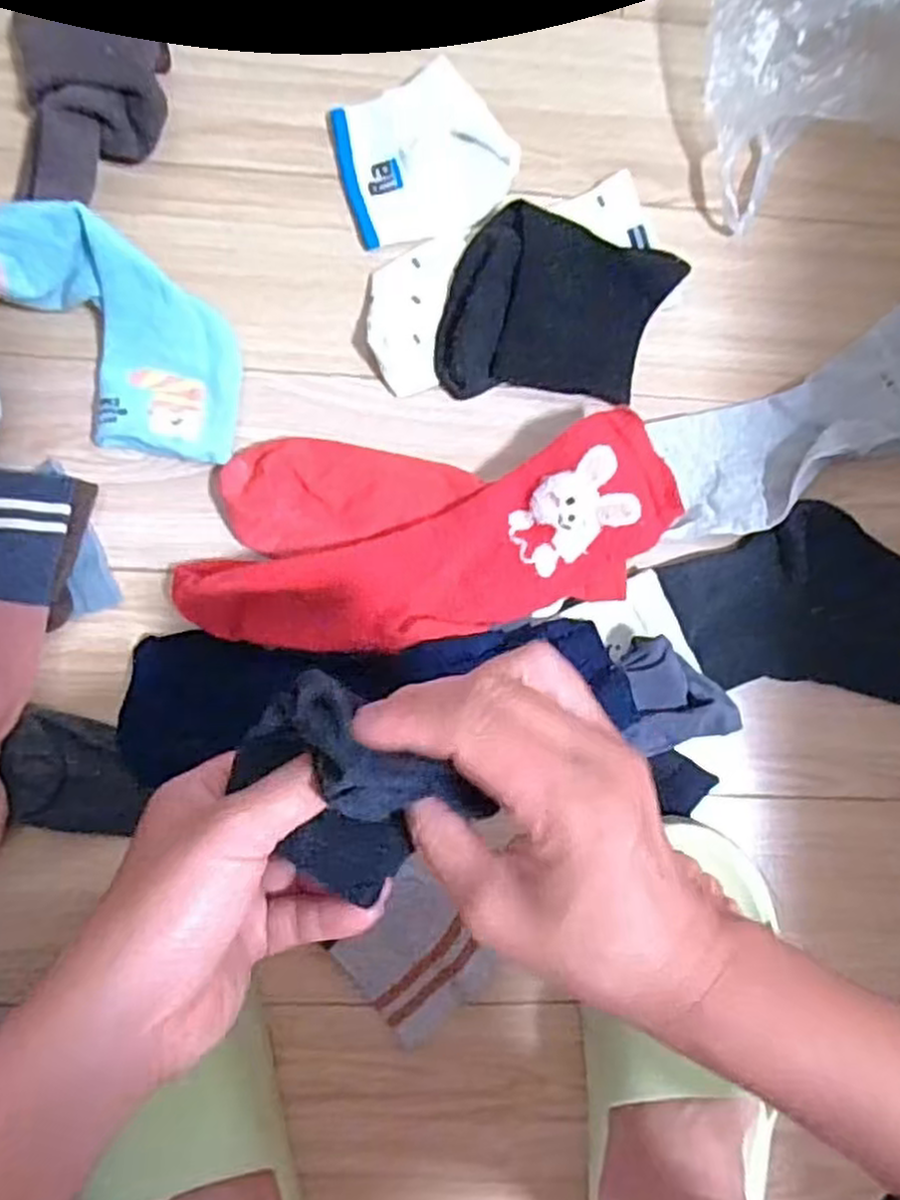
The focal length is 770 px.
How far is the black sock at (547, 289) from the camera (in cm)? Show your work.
Edges: (449, 286), (637, 353)
Actual span ≈ 12.1 cm
Apparent span = sqrt((637 - 449)^2 + (353 - 286)^2) = 200 px
Distance from the camera = focal length * actual span / apparent span = 770 * 12.1 / 200 = 46.6 cm
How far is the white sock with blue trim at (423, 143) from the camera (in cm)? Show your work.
Edges: (352, 221), (515, 141)
Actual span ≈ 11.1 cm
Apparent span = sqrt((515 - 352)^2 + (221 - 141)^2) = 182 px
Distance from the camera = focal length * actual span / apparent span = 770 * 11.1 / 182 = 47.0 cm
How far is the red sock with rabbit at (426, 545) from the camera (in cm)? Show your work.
Edges: (173, 568), (675, 520)
Actual span ≈ 29.0 cm
Apparent span = sqrt((675 - 173)^2 + (568 - 520)^2) = 504 px
Distance from the camera = focal length * actual span / apparent span = 770 * 29.0 / 504 = 44.3 cm
